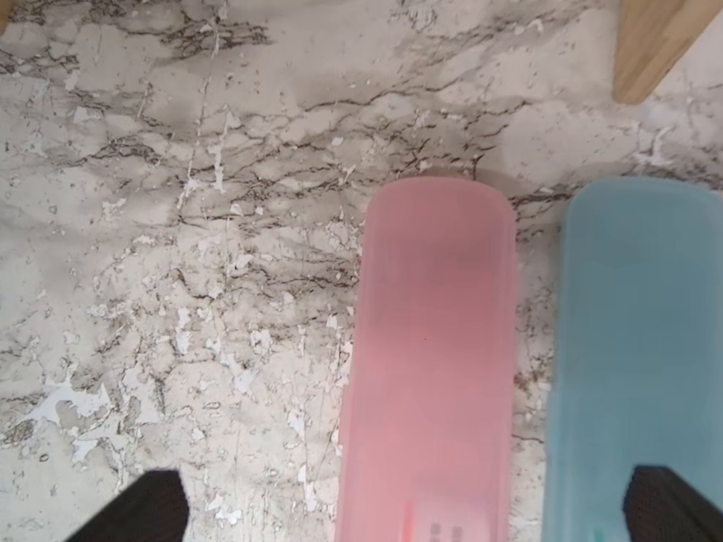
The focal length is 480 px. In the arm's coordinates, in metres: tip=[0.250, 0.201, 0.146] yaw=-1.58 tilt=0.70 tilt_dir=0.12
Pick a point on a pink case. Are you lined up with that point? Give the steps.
Pink case: pixel (426, 381)
Spot straight below the gripper: (423, 414)
Error right in the image ≈ 0.002 m
Error up in the image ≈ 0.013 m
Image right, in the arm's axes = (cos(yaw), sin(yaw)) = (cos(-1.58), sin(-1.58)) = (-0.009, -1.000)
Image up, in the arm's axes = (-sin(yaw), cos(yaw)) = (1.000, -0.009)
Move = error right · image right + error up · image up = 0.002 · (-0.009, -1.000) + 0.013 · (1.000, -0.009) = (0.013, -0.002) m
Goal = tip + move = (0.250, 0.201) + (0.013, -0.002) = (0.263, 0.199) m
Length of the move = √(0.013² + (-0.002)²) = 0.013 m
Lined up (within 0.02 m)? 0.013 < 0.02, so yes
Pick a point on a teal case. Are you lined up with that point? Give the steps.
Teal case: pixel (645, 339)
Spot straight below the gripper: (423, 414)
Error right in the image ≈ 0.101 m
Error up in the image ≈ 0.033 m
Image right, in the arm's axes = (cos(yaw), sin(yaw)) = (cos(-1.58), sin(-1.58)) = (-0.009, -1.000)
Image up, in the arm's axes = (-sin(yaw), cos(yaw)) = (1.000, -0.009)
Move = error right · image right + error up · image up = 0.101 · (-0.009, -1.000) + 0.033 · (1.000, -0.009) = (0.032, -0.101) m
Goal = tip + move = (0.250, 0.201) + (0.032, -0.101) = (0.282, 0.100) m
Length of the move = √(0.032² + (-0.101)²) = 0.106 m
Lined up (within 0.02 m)? 0.106 ≥ 0.02, so no
